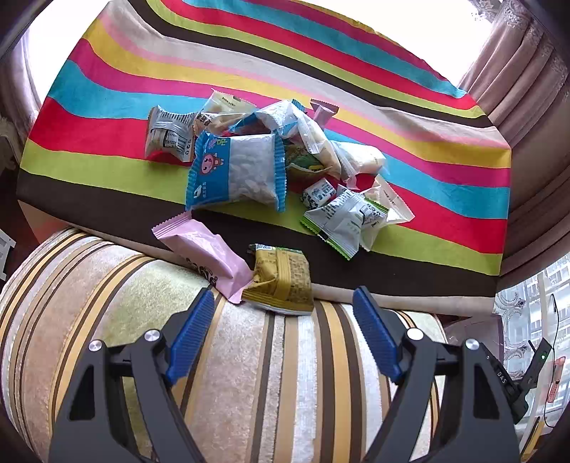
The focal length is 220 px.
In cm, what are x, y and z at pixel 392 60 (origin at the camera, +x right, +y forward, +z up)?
(28.5, 38.5, 45.8)

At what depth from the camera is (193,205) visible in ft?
0.557

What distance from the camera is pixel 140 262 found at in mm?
139

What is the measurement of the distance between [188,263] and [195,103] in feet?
0.728

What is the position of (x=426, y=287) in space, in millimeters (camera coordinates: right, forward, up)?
(167, 214, -62)

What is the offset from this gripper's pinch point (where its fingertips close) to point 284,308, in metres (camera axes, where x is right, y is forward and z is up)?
(0.000, 0.008, -0.014)

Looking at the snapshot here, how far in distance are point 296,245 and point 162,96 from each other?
11.12 inches

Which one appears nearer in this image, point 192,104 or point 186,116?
point 186,116

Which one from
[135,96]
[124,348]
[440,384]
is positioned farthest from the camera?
[135,96]

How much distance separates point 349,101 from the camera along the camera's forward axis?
0.353m

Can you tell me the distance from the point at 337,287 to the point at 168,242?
14.4cm

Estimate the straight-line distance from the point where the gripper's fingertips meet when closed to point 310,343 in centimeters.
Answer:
3.9

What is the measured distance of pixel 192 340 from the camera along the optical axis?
0.080 meters

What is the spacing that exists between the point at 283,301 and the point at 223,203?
3.73 inches

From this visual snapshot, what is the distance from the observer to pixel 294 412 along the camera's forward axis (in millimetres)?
87

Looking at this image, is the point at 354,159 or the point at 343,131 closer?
the point at 354,159

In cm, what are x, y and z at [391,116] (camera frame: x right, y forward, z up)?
(22.4, 37.1, 24.8)

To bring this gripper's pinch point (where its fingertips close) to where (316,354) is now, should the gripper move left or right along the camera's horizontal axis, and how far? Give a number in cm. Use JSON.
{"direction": "right", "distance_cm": 2.1}

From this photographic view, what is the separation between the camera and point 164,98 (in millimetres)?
234

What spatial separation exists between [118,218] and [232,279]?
0.124m

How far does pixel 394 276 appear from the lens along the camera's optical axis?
0.208 meters

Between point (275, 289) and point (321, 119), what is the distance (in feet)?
0.686

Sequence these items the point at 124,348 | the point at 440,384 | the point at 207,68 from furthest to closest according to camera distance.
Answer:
1. the point at 207,68
2. the point at 440,384
3. the point at 124,348

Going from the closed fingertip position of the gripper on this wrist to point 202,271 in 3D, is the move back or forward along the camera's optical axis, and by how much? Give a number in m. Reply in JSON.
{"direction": "forward", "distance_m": 0.022}

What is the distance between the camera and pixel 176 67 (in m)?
0.258

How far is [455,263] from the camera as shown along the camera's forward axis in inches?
9.89

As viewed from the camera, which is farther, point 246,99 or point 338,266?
point 246,99
